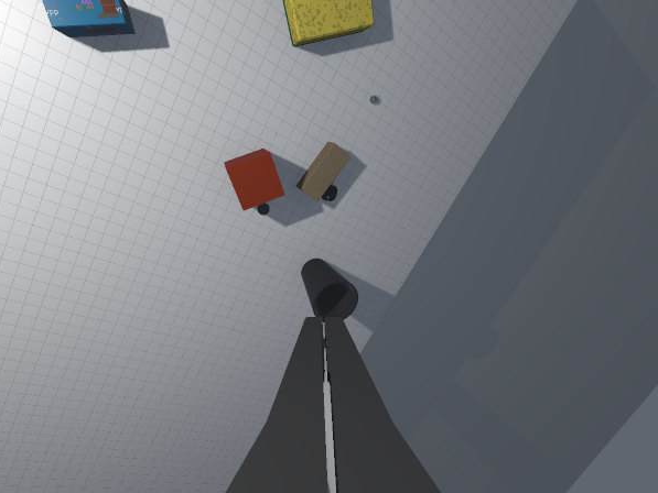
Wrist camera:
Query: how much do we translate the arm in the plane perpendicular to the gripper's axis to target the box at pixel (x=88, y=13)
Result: left 21.5 centimetres, up 12.4 centimetres
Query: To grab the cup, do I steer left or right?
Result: right
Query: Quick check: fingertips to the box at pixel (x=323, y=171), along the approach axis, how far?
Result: 32.2 centimetres
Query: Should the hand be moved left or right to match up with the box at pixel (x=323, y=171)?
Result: right
